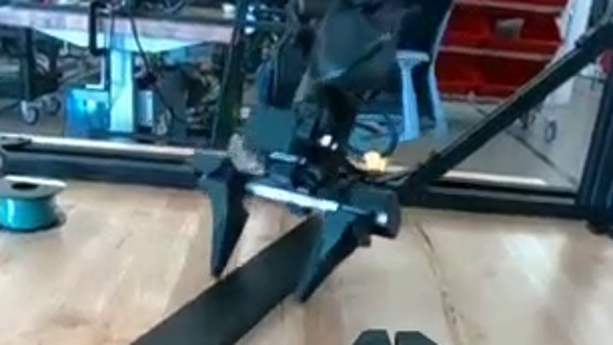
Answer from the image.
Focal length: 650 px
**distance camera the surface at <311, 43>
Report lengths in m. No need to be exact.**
I'd say 0.52 metres.

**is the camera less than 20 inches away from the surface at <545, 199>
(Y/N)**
N

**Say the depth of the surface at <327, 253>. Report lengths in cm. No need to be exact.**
Its depth is about 50 centimetres.

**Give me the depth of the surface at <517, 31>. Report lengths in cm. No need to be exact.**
Around 356 centimetres.

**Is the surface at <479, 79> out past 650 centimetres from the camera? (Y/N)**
N

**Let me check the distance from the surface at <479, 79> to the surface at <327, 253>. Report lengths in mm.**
It's about 3315 millimetres.

